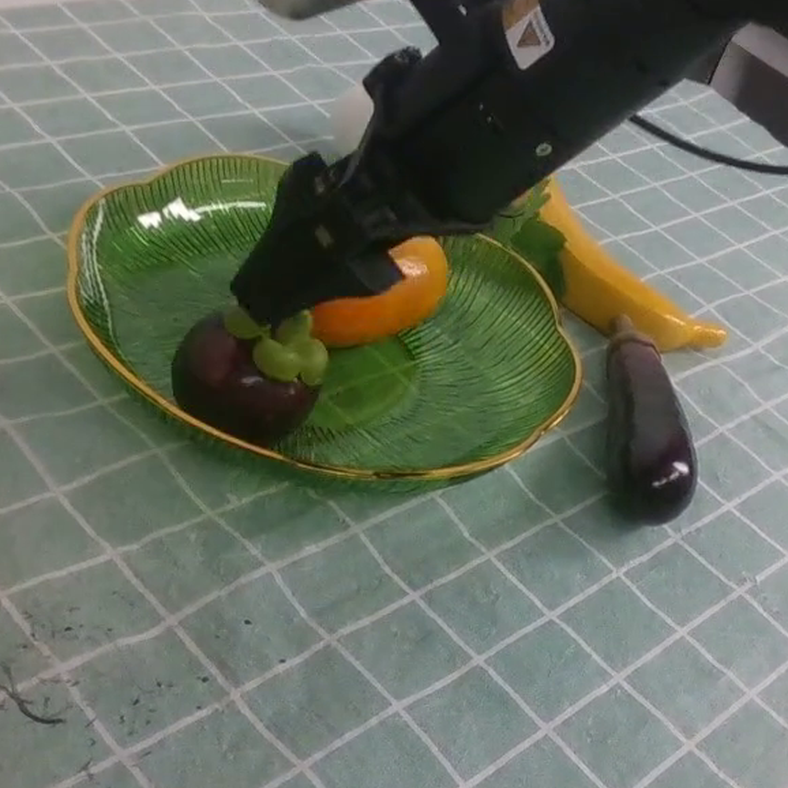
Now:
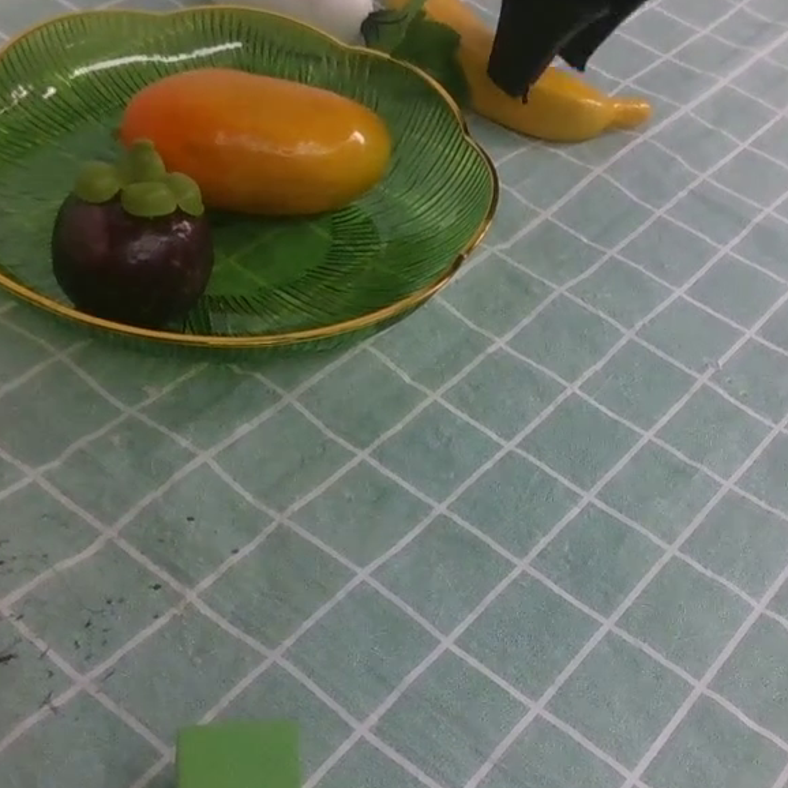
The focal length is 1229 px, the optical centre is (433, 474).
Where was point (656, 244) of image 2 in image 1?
[714, 458]
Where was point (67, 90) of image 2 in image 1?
[208, 219]
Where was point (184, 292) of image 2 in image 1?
[282, 415]
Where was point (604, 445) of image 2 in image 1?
[639, 632]
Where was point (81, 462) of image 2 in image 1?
[157, 551]
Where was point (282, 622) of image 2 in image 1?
[315, 736]
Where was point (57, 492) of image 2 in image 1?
[131, 574]
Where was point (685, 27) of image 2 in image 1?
[768, 271]
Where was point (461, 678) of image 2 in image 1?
out of view
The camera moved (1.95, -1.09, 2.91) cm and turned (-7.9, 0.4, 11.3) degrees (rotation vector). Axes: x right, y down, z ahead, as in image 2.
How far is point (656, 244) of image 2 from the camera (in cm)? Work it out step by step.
Match in image 1: (714, 458)
Lens distortion: small
With the camera's turn undone = (714, 458) rotated by (7.9, -0.4, -11.3) degrees = (684, 233)
Parallax in x = 684 - 656 = 28 px
Pixels from centre = 684 - 433 = 251 px
Depth = (focal length · move right - pixels from centre · move ahead) / parallax = (1229 · 1.95 - 251 · 2.91) / 28 = (2396.55 - 730.41) / 28 = 1666.14 / 28 = 59.5 cm
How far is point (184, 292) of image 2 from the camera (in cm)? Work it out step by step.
Match in image 1: (282, 415)
Lens distortion: small
With the camera's turn undone = (282, 415) rotated by (7.9, -0.4, -11.3) degrees = (245, 276)
Parallax in x = 245 - 184 = 61 px
Pixels from centre = 245 - 433 = -188 px
Depth = (focal length · move right - pixels from centre · move ahead) / parallax = (1229 · 1.95 - (-188) · 2.91) / 61 = (2396.55 - (-547.08)) / 61 = 2943.63 / 61 = 48.3 cm
